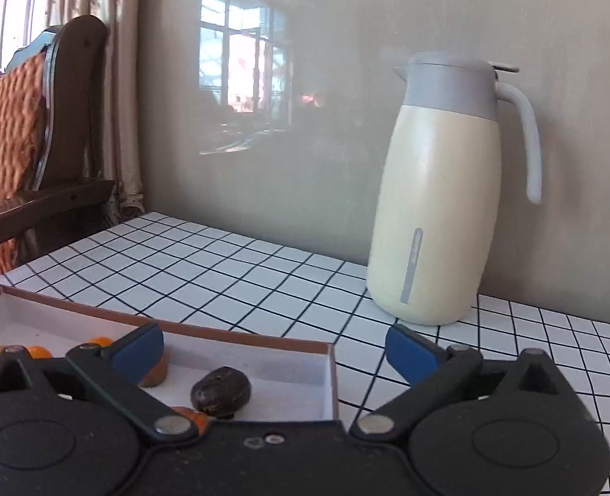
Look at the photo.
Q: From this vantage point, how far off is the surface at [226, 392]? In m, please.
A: roughly 0.21m
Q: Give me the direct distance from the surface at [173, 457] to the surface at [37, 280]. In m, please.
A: roughly 0.45m
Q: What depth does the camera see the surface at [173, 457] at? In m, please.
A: roughly 0.05m
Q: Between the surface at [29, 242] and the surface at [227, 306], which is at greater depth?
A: the surface at [29, 242]
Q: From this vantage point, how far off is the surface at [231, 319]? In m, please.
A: roughly 0.34m
